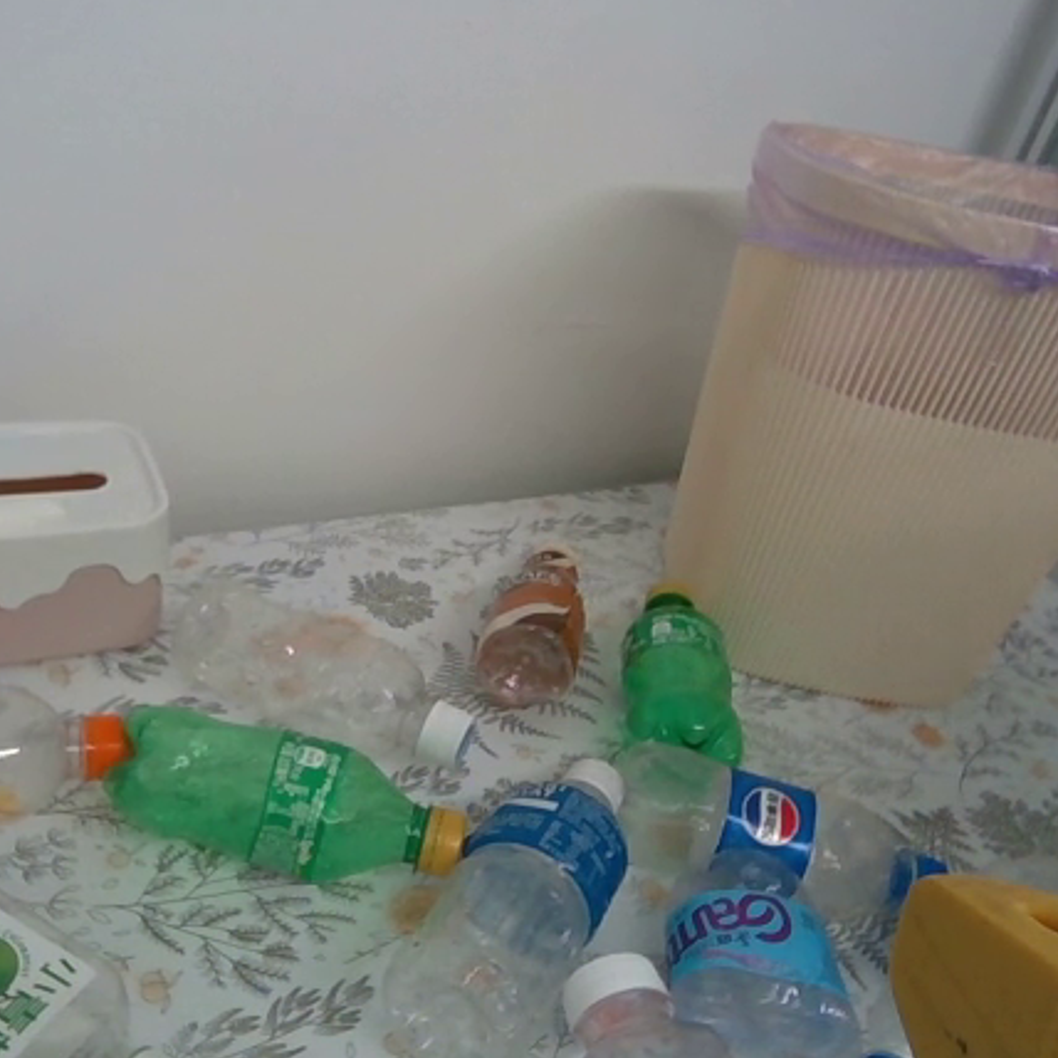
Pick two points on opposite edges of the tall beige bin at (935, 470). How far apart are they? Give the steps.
Actual span ~ 35.7 cm
Edges: (876, 699), (1001, 162)
Apparent span = sqrt((1001 - 876)**2 + (699 - 162)**2) = 551 px
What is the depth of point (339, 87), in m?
0.600
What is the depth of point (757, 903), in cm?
40.9
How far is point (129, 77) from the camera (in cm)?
54.7
